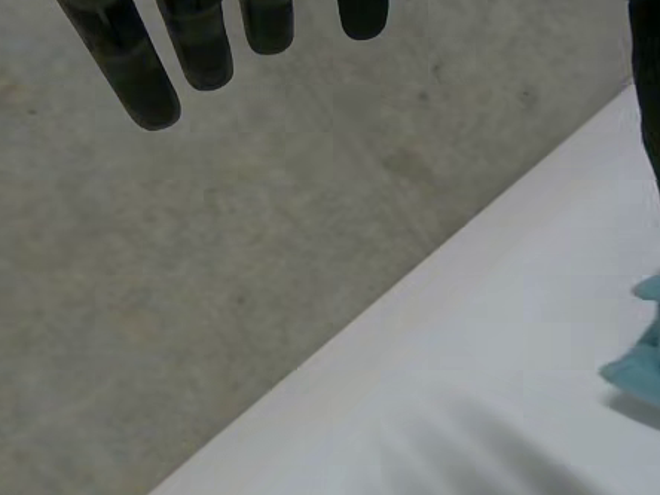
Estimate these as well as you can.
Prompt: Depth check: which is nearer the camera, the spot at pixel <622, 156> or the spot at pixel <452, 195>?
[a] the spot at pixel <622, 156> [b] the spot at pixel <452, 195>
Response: a

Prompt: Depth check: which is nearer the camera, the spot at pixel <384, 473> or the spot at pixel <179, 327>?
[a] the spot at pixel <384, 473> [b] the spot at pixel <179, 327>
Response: a

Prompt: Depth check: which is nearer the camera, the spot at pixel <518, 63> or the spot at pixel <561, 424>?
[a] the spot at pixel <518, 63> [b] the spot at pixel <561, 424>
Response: b

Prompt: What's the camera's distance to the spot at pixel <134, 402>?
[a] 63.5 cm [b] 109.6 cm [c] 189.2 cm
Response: a

